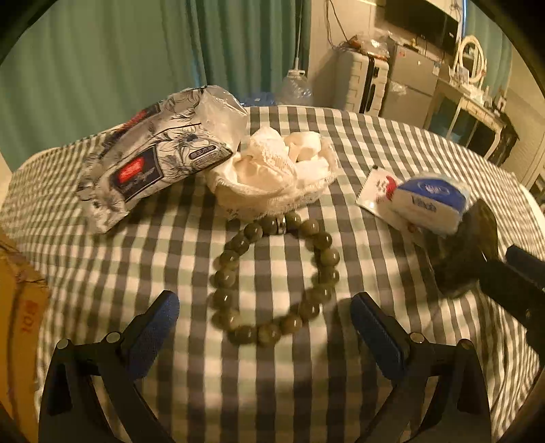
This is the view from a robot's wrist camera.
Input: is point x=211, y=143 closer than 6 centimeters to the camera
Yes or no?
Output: no
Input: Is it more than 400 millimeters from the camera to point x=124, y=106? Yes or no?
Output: yes
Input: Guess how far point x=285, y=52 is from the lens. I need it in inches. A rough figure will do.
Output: About 44 inches from the camera.
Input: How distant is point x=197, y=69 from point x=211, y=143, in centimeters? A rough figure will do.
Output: Just about 171 centimeters.
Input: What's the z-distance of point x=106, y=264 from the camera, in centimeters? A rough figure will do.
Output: Depth: 11 centimeters.
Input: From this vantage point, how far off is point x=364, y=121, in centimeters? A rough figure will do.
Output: It's 18 centimeters away.
